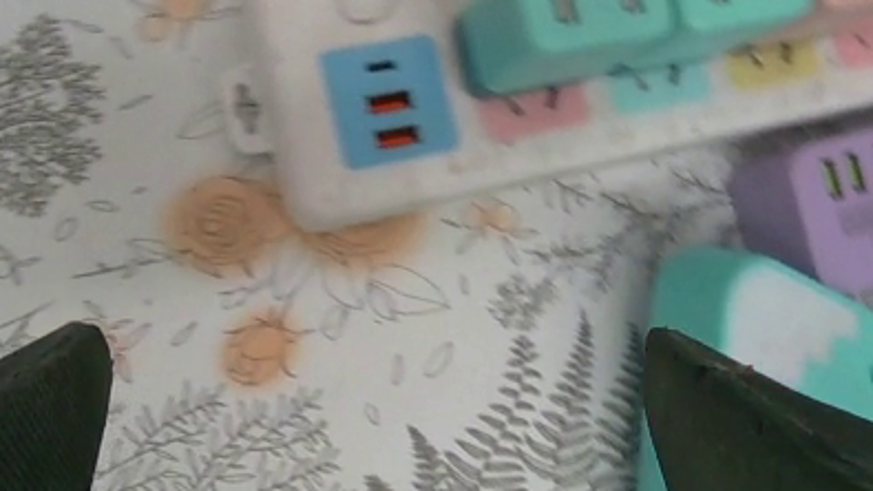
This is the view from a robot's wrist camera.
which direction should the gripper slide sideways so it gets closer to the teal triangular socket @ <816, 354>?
right

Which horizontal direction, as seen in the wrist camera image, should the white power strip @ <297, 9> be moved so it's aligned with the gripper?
right

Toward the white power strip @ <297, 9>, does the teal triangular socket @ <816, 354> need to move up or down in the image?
up

